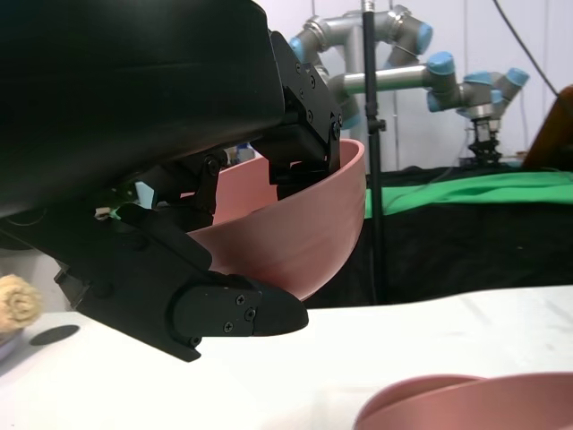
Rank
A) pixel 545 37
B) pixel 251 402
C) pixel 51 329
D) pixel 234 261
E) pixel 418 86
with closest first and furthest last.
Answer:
pixel 234 261
pixel 251 402
pixel 51 329
pixel 418 86
pixel 545 37

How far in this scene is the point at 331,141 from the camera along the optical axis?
13.7 cm

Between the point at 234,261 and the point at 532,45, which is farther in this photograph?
the point at 532,45

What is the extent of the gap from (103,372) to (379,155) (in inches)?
23.97

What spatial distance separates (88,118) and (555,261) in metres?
0.871

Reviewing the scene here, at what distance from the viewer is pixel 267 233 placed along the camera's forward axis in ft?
0.386

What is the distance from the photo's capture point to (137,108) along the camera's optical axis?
0.198ft

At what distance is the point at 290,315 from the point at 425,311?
381 mm

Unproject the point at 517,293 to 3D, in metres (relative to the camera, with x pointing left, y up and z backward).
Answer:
(-0.306, -0.106, -0.476)

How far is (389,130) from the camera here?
72.03 inches

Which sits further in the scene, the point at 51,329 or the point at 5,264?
the point at 5,264

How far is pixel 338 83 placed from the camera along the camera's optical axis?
133.5cm

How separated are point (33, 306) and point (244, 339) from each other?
243mm

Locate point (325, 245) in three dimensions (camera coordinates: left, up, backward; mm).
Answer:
(-13, -12, -135)

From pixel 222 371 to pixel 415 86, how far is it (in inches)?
43.64

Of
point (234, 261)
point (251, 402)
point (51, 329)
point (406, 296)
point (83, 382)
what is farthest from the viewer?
point (406, 296)

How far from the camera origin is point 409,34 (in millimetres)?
1500

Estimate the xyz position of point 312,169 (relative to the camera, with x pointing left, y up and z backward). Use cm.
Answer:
(-0.8, 1.8, -13.9)

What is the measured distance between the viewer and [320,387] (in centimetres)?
31.5

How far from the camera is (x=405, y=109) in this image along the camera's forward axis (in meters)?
1.810

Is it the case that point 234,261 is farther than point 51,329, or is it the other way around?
point 51,329

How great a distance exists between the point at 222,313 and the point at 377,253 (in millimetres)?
699

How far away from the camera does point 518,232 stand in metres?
0.719
